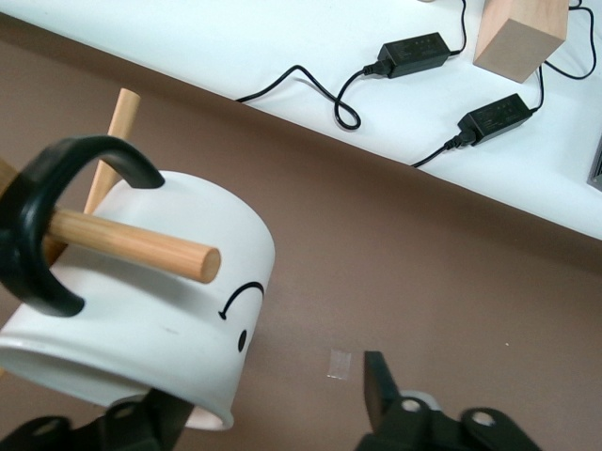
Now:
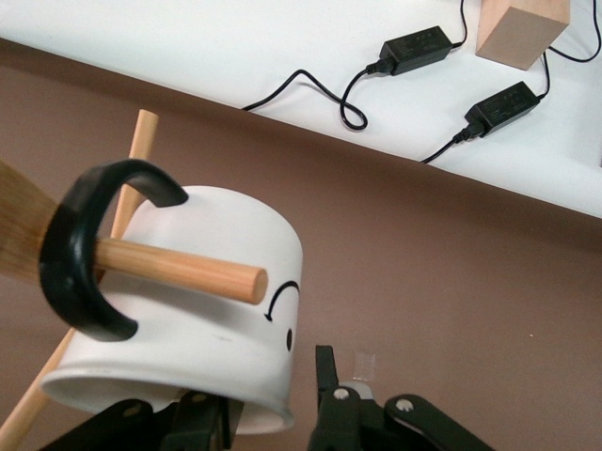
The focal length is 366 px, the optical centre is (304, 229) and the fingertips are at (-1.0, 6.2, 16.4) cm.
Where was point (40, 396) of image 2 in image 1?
out of view
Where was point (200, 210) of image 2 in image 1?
[175, 195]
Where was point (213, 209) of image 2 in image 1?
[187, 196]
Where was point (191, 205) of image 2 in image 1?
[166, 189]
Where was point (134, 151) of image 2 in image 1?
[112, 130]
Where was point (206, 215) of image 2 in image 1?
[180, 200]
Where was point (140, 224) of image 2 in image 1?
[112, 202]
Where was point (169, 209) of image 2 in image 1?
[144, 192]
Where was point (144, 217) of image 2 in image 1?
[117, 196]
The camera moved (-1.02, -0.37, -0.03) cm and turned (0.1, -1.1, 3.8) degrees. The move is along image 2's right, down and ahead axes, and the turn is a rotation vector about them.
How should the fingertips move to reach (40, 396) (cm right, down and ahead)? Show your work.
Same point in image 1: out of view, so can't triangulate
Depth: about 15.8 cm
Right of the camera = (x - centre x) * depth / focal length = (40 - 304) * 15.8 / 366 = -11.4 cm
Down from the camera = (y - centre y) * depth / focal length = (396 - 229) * 15.8 / 366 = 7.2 cm
From the fingertips = (right, down, depth) - fingertips = (-11.4, 7.2, 15.8) - (-1.0, 6.2, 16.4) = (-10.4, 1.0, -0.6) cm
Would closing now pinch that exact spot? no
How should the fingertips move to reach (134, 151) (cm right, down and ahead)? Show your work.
Same point in image 1: (112, 130)
Lens distortion: small
Corrected for the turn = (112, 130) rotated by (-0.1, 1.1, -3.8) degrees = (115, 144)
Shift in x = 115 - 134 = -19 px
Pixels from centre = 115 - 304 = -189 px
Depth = (focal length * move right - pixels from centre * move ahead) / shift = (366 * (-1.02) - (-189) * (-0.03)) / (-19) = (-373.32 - 5.67) / (-19) = -378.99 / (-19) = 19.9 cm
Right of the camera = (x - centre x) * depth / focal length = (134 - 304) * 19.9 / 366 = -9.2 cm
Down from the camera = (y - centre y) * depth / focal length = (151 - 229) * 19.9 / 366 = -4.2 cm
From the fingertips = (right, down, depth) - fingertips = (-9.2, -4.2, 19.9) - (-1.0, 6.2, 16.4) = (-8.2, -10.4, 3.5) cm
Would closing now pinch that exact spot? no
